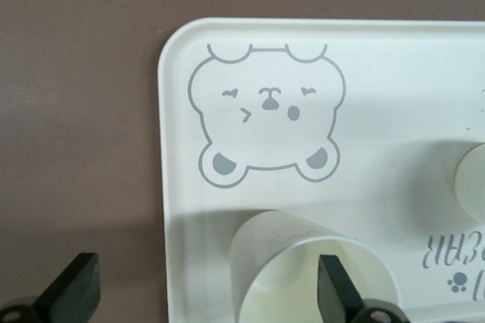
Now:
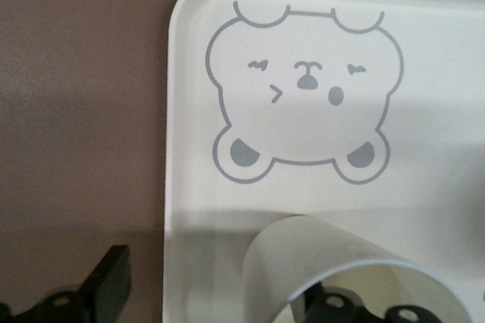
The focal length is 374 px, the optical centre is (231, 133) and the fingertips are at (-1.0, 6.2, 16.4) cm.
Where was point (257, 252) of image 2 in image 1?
[239, 241]
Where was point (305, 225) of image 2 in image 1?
[276, 217]
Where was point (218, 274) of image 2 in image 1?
[210, 262]
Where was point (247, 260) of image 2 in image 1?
[231, 249]
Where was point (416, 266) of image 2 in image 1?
[354, 241]
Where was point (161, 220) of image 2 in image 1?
[161, 222]
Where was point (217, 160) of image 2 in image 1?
[202, 171]
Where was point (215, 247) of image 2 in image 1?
[206, 240]
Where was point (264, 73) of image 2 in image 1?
[235, 99]
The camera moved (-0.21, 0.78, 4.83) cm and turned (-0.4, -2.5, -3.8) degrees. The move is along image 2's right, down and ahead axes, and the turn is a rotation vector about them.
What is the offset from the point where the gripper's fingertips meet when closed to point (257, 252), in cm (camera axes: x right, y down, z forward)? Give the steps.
Same point in image 1: (239, 241)
Lens distortion: small
Corrected for the turn = (239, 241) rotated by (0.4, 2.5, 3.8) degrees = (248, 239)
Parallax in y = 239 - 252 = -13 px
Pixels from centre = 239 - 133 = 106 px
Depth = (focal length · move down - pixels from centre · move ahead) / parallax = (374 · 0.78 - 106 · 4.83) / (-13) = (291.72 - 511.98) / (-13) = -220.26 / (-13) = 16.9 cm
Right of the camera = (x - centre x) · depth / focal length = (257 - 231) · 16.9 / 374 = 1.2 cm
Down from the camera = (y - centre y) · depth / focal length = (252 - 133) · 16.9 / 374 = 5.4 cm
Offset = (right, down, depth) - fingertips = (1.2, 5.4, 16.9) - (-1.0, 6.2, 16.4) = (2.2, -0.8, 0.5) cm
Between the fingers? maybe
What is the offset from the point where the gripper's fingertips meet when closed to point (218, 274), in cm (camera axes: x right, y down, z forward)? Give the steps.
Same point in image 1: (210, 262)
Lens distortion: small
Corrected for the turn = (210, 262) rotated by (0.4, 2.5, 3.8) degrees = (218, 258)
Parallax in y = 258 - 274 = -16 px
Pixels from centre = 258 - 133 = 125 px
Depth = (focal length · move down - pixels from centre · move ahead) / parallax = (374 · 0.78 - 125 · 4.83) / (-16) = (291.72 - 603.75) / (-16) = -312.03 / (-16) = 19.5 cm
Right of the camera = (x - centre x) · depth / focal length = (218 - 231) · 19.5 / 374 = -0.7 cm
Down from the camera = (y - centre y) · depth / focal length = (274 - 133) · 19.5 / 374 = 7.4 cm
Offset = (right, down, depth) - fingertips = (-0.7, 7.4, 19.5) - (-1.0, 6.2, 16.4) = (0.3, 1.2, 3.1) cm
Between the fingers? no
